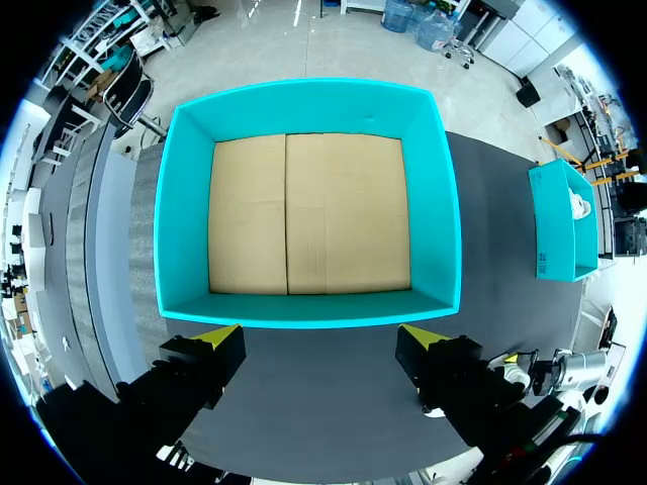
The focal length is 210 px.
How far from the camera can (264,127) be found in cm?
31.5

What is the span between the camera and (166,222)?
0.226m

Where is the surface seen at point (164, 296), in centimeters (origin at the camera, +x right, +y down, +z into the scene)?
(-20.0, 6.2, 21.2)

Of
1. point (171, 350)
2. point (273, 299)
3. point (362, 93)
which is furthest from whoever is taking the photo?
point (273, 299)

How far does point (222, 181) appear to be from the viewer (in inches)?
13.51

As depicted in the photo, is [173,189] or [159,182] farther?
[173,189]

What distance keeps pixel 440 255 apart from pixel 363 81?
25.0cm

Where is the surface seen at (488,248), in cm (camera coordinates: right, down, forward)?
(35.3, 0.1, 35.1)

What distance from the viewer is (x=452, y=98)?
2.701 ft

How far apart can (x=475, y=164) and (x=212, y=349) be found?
52.4cm

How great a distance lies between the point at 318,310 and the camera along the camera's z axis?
0.250m

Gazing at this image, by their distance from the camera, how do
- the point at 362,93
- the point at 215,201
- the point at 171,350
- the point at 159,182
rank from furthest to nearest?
the point at 215,201
the point at 362,93
the point at 159,182
the point at 171,350

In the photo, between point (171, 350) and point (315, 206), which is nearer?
point (171, 350)

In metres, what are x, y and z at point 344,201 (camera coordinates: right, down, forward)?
(0.037, -0.076, 0.346)

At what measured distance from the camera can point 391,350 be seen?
1.140 ft

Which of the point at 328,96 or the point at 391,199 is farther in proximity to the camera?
the point at 391,199

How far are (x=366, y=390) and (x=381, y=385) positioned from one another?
3.2 centimetres

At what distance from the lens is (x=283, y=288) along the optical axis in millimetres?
340

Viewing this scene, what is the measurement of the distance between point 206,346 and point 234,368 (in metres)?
0.026

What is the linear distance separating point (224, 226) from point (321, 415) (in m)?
0.424

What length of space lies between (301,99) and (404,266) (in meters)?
0.311

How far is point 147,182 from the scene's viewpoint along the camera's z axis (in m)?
0.349

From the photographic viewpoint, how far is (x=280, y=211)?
341 millimetres
